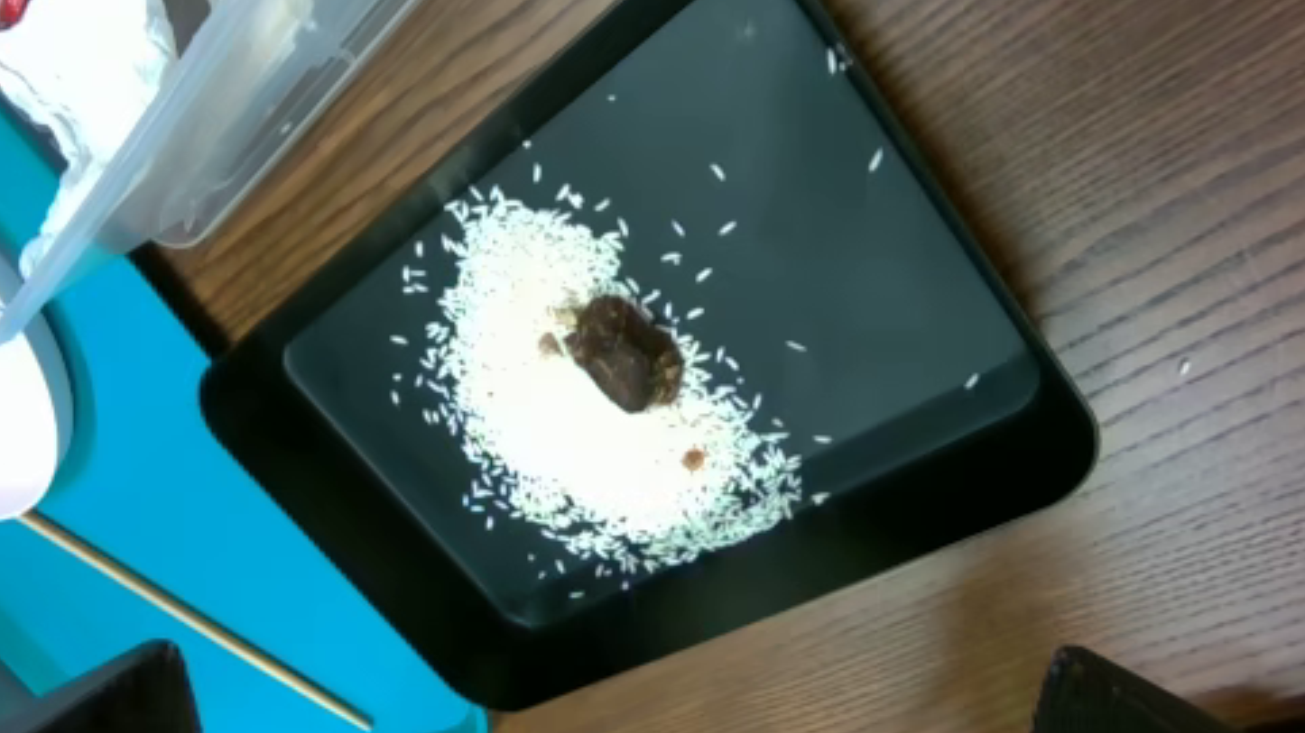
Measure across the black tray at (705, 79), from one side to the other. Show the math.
True size: about 19.8 cm
Opposite edges: (465, 140), (779, 611)
Size in the image = sqrt((779 - 465)^2 + (611 - 140)^2) = 566 px
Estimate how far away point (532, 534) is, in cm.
36.9
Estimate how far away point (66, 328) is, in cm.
39.2
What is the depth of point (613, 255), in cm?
29.8
